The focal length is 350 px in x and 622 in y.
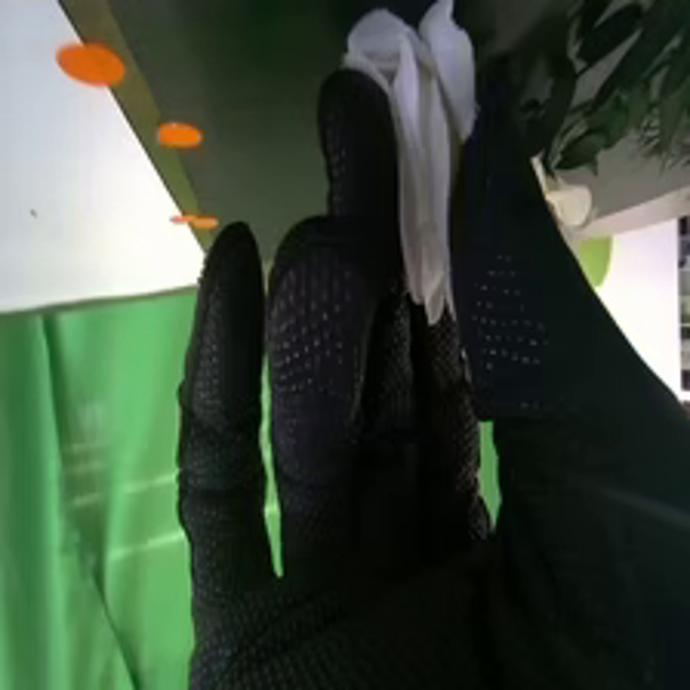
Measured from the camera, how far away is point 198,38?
95mm

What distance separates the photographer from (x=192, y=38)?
0.311ft

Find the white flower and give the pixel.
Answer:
(417,155)
